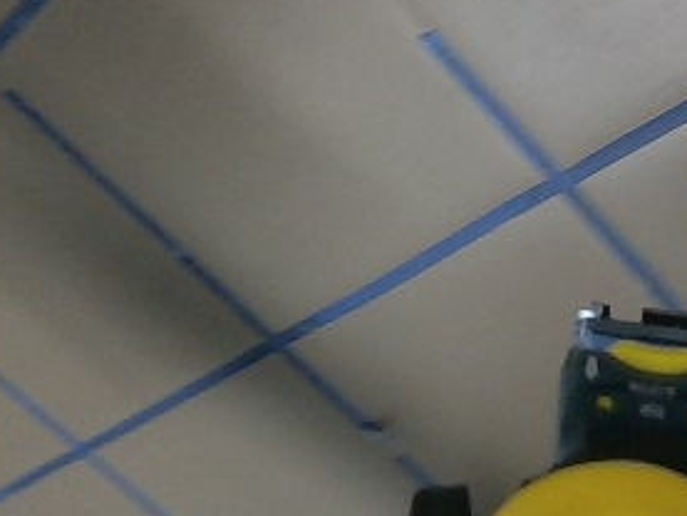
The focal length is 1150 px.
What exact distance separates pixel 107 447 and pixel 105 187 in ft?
0.74

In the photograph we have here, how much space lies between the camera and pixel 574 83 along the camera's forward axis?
1.665 ft

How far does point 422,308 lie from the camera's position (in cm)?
63.6

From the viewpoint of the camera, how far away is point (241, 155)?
2.022ft

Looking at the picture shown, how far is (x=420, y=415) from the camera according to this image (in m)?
0.69

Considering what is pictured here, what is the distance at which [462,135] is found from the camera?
0.55 m

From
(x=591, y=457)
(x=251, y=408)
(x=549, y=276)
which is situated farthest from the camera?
(x=251, y=408)

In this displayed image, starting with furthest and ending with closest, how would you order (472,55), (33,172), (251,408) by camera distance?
(251,408) > (33,172) > (472,55)

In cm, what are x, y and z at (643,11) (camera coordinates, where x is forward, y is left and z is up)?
(47.1, -12.6, 10.4)

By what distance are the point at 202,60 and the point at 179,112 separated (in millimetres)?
39

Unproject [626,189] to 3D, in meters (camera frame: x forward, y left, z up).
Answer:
(0.531, -0.132, 0.031)

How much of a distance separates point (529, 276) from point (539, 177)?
0.07 metres

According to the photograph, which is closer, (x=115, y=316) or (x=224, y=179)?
(x=224, y=179)

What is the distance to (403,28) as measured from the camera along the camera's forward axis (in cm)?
52.4

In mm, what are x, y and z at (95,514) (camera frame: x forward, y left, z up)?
(870, 171, -178)

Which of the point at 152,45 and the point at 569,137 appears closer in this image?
the point at 569,137

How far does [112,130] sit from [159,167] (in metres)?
0.03

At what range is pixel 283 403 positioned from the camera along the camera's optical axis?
0.72 meters

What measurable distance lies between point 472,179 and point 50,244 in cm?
28.0

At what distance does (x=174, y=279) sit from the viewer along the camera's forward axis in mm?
692

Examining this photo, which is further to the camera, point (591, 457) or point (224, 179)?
point (224, 179)

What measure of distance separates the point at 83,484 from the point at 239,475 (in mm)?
128

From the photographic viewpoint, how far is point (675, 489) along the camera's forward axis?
15.2cm
